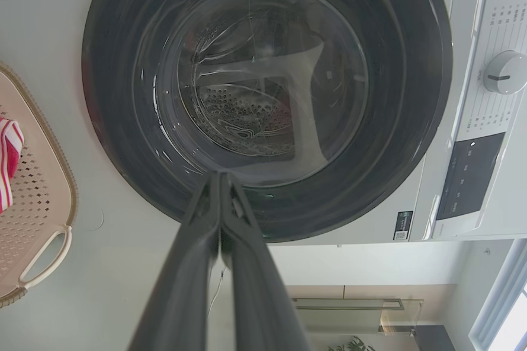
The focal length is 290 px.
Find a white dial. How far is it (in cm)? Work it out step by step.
Location: (509, 70)
Endpoints: (502, 93), (514, 51)
Span in pixels = √((514 − 502)² + (93 − 51)²) = 44 px
True span ≈ 5.2 cm
Depth = focal length × true span / span in pixels = 290 × 5.2 / 44 = 34.3 cm
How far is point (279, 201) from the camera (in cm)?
45.5
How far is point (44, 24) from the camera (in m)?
0.365
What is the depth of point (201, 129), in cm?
46.3
